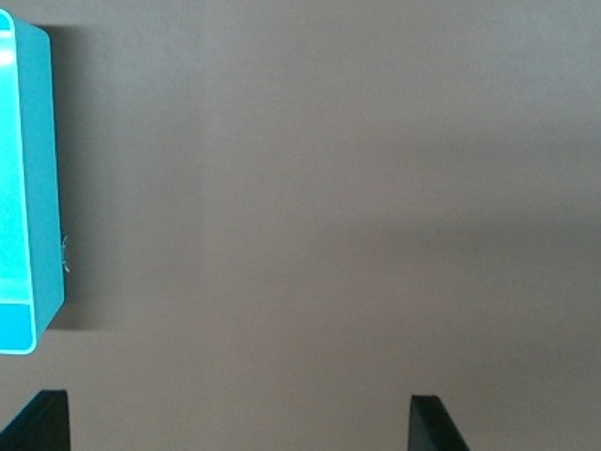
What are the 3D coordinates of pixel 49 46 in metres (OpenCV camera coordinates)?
(-0.260, -0.185, 0.581)

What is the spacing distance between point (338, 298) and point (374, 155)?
0.165 metres

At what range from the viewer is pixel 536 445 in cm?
70.8

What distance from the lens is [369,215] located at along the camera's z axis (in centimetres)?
63.4

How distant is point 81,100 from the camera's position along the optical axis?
59.6 centimetres

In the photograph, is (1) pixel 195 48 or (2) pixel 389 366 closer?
(1) pixel 195 48

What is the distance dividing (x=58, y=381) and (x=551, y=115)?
0.629 meters

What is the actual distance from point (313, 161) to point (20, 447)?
0.515 meters

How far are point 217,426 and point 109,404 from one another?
13.2 cm

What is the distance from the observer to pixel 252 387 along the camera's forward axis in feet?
2.229

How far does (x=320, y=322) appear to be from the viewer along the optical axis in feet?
2.172

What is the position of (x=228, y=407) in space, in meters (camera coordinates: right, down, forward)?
(-0.086, 0.215, 0.685)

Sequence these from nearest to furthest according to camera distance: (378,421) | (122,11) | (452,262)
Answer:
(122,11) → (452,262) → (378,421)

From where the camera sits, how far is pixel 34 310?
0.555 metres

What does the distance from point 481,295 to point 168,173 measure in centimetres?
37.3

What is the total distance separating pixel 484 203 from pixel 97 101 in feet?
1.406

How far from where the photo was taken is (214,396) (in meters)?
0.681

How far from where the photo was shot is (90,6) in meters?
0.573

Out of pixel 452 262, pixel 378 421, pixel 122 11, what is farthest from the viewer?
pixel 378 421

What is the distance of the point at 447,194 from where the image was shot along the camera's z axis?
63.0cm

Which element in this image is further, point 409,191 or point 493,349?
point 493,349

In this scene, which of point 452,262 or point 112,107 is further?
point 452,262

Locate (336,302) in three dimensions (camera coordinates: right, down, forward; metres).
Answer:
(0.041, 0.087, 0.657)
